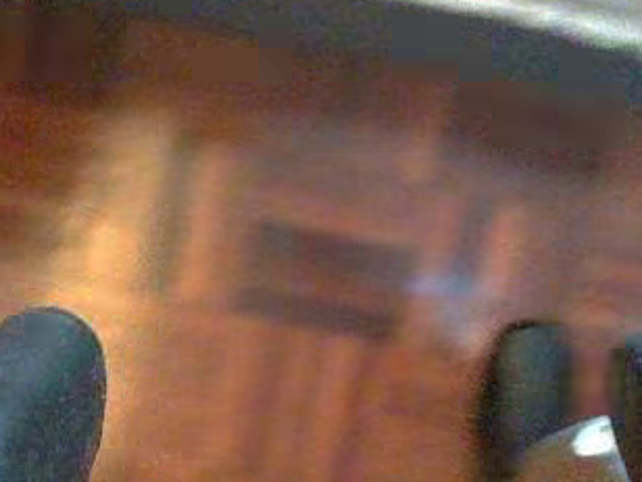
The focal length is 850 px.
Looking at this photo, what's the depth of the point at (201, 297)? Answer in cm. 64.3 centimeters
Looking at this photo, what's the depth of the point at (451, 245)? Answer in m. 0.646 meters
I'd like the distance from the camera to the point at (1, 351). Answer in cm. 8.3 centimeters
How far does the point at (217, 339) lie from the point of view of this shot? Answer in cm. 64.4 centimeters
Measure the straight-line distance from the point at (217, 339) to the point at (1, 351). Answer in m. 0.567 meters
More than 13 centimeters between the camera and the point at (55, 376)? nope
